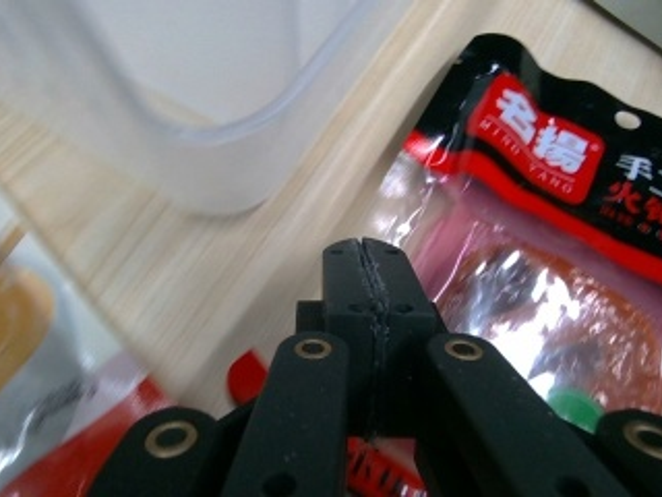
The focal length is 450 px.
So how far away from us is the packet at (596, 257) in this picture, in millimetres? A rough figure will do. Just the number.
123

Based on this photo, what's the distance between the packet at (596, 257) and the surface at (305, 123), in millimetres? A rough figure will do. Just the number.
91

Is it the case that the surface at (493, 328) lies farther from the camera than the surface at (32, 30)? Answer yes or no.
no

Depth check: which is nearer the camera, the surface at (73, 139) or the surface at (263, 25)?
surface at (73, 139)

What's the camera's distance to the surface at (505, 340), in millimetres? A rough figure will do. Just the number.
115

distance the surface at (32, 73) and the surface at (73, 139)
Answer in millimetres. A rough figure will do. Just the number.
30

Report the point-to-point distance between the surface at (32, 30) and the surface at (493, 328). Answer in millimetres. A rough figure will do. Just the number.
181

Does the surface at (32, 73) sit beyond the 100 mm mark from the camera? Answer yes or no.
yes

